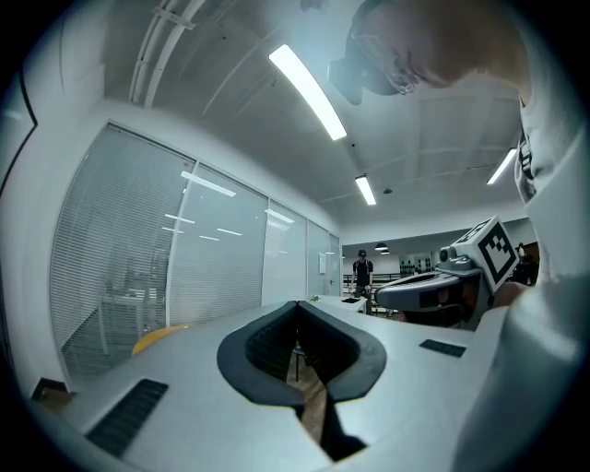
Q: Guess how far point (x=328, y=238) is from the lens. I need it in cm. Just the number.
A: 397.8
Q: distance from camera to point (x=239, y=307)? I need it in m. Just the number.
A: 1.563
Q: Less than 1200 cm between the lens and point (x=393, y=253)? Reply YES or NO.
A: YES.
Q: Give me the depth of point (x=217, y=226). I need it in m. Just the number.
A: 1.508
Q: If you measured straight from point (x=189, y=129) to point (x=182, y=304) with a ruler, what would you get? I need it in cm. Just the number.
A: 203.3
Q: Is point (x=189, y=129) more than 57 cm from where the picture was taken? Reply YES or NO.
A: YES.
